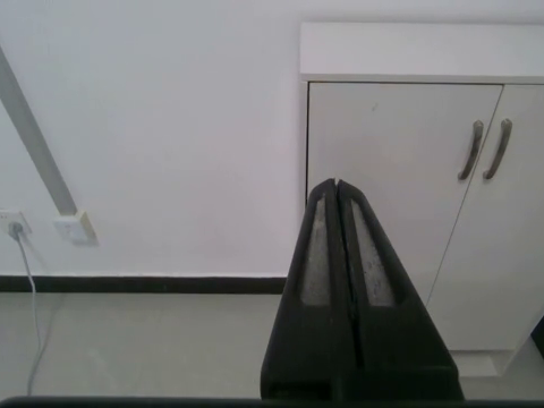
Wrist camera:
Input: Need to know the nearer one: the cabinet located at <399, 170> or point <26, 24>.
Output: the cabinet located at <399, 170>
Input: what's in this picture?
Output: a black gripper points toward a white wall and a white cabinet, with a pale floor, a dark baseboard and some wall sockets on the left.
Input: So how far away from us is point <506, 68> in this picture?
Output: 16.1 in
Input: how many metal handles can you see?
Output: there are two metal handles.
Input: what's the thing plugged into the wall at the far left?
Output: it's a white plug with a cable running down to the floor.
